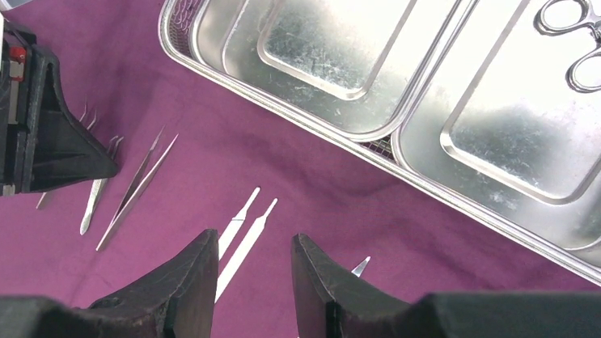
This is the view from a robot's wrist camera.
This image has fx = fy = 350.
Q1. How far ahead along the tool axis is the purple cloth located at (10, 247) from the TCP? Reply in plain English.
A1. The fingertips would come level with the purple cloth located at (10, 247) after a forward move of 106 millimetres.

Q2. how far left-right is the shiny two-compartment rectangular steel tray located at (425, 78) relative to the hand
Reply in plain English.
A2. I need to move sideways to line up with the shiny two-compartment rectangular steel tray located at (425, 78), and the move is 121 millimetres to the right.

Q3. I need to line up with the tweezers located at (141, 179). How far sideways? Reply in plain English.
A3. The TCP must translate sideways to align with the tweezers located at (141, 179), by 102 millimetres to the left.

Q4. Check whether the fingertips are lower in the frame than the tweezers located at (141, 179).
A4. Yes.

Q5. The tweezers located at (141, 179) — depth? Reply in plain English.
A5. The camera sees the tweezers located at (141, 179) at a depth of 312 millimetres.

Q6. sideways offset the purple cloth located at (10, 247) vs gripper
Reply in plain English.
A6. Laterally, the purple cloth located at (10, 247) lies away from the gripper tips by 249 millimetres to the left.

